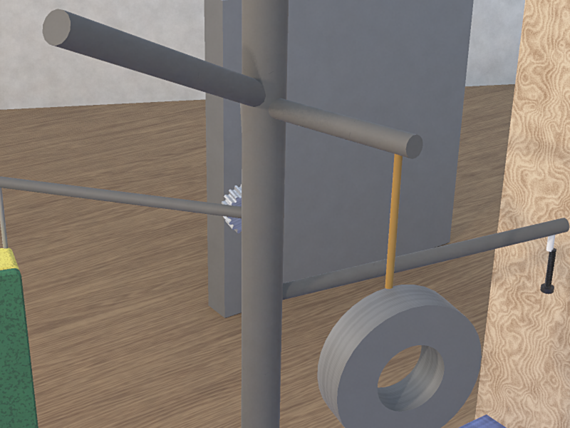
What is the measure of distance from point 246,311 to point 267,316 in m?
0.01

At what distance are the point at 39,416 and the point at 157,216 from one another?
0.95 meters

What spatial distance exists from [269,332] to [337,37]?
1731 mm

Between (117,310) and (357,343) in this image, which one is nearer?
(357,343)

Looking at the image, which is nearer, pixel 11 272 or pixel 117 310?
pixel 11 272

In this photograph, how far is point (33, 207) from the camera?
2.80 metres

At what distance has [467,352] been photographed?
0.41m

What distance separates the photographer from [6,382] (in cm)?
50.9

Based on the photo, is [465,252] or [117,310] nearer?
[465,252]

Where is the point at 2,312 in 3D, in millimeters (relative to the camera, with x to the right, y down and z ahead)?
(-143, 50, 492)

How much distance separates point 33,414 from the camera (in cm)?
52.2

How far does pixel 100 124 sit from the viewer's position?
3468mm

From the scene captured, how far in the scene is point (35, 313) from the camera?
224.8cm

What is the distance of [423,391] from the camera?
42.0 centimetres

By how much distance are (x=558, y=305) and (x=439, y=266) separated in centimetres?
178.1

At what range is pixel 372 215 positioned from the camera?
7.919 ft

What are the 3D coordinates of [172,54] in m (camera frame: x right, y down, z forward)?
(-0.043, -0.061, 0.370)
